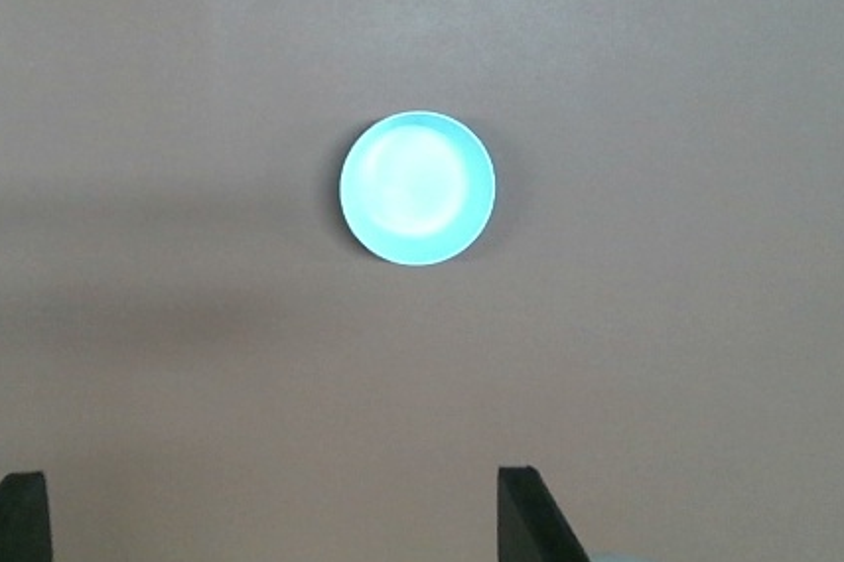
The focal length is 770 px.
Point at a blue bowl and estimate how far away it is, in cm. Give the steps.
Location: (419, 186)
Edges: (338, 188), (495, 188)
Size in the image = 495 - 338 = 157 px
Physical size ~ 12.1 cm
Distance = focal length * physical size / size in the image = 770 * 12.1 / 157 = 59.3 cm
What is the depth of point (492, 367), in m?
0.65
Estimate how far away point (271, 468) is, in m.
0.67
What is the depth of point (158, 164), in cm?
62.5
